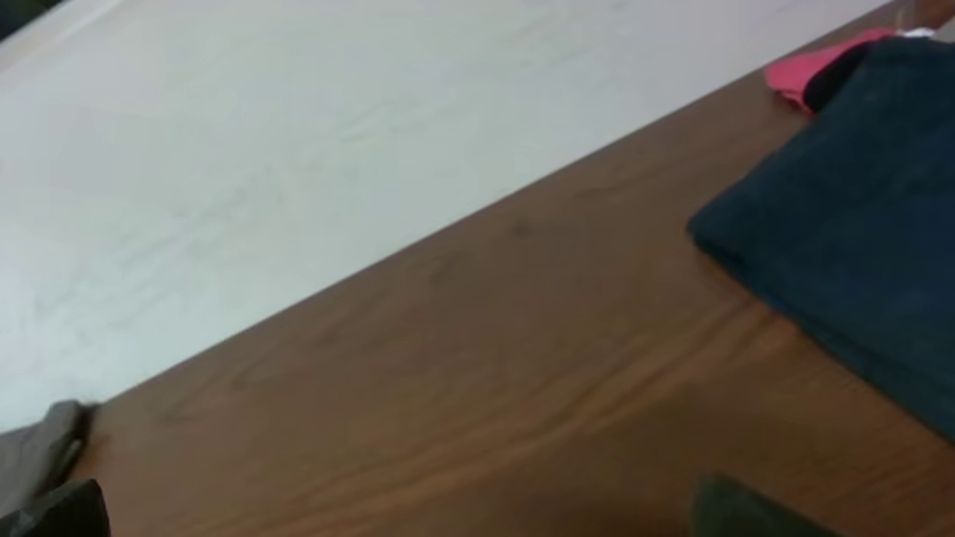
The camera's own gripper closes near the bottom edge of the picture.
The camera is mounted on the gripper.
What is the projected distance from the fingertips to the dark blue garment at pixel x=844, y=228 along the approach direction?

approximately 0.274 metres

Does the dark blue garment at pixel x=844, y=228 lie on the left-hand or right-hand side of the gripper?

right

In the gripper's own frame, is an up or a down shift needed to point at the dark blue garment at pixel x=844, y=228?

down

